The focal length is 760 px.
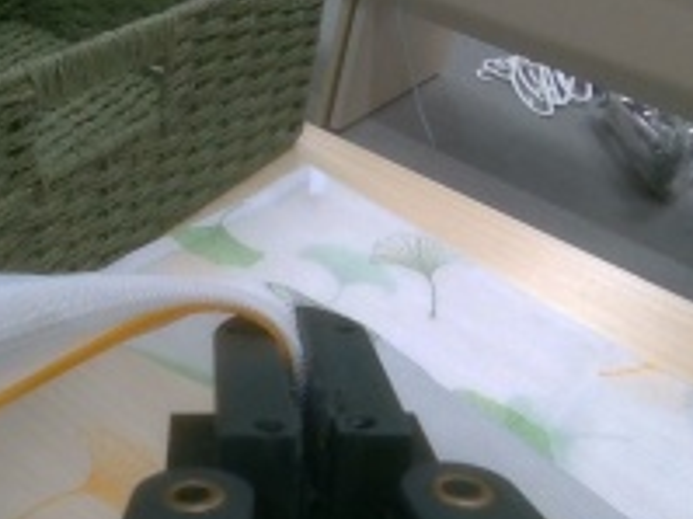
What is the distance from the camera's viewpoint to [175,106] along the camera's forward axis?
0.367m

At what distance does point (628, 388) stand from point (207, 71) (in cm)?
25.7

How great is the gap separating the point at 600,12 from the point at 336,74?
55.9cm

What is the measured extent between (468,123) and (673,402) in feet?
5.873

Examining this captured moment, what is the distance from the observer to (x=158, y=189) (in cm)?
38.2

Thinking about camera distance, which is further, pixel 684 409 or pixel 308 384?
pixel 684 409

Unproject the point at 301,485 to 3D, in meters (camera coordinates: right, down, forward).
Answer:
(-0.005, 0.024, 0.079)

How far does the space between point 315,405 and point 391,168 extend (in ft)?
1.433

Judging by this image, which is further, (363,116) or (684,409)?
(363,116)

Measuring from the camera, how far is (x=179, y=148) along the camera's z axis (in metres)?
0.385

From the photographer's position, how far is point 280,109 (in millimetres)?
467

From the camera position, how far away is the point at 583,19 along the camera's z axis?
1.526m

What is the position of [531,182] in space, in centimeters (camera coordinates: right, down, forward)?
(43.2, -18.0, 194.8)

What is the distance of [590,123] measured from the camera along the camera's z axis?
7.423 feet

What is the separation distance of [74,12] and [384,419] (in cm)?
54.5

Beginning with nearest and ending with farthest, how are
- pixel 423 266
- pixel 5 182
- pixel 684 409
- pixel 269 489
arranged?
1. pixel 269 489
2. pixel 5 182
3. pixel 684 409
4. pixel 423 266

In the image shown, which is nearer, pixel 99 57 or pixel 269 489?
pixel 269 489

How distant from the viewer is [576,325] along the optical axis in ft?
1.374

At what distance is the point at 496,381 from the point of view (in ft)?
1.216

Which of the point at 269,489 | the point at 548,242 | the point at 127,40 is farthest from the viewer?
the point at 548,242

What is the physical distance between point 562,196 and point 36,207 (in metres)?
1.739

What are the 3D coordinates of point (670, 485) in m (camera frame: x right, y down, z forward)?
(0.136, 0.098, 0.344)

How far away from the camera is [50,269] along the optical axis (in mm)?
333
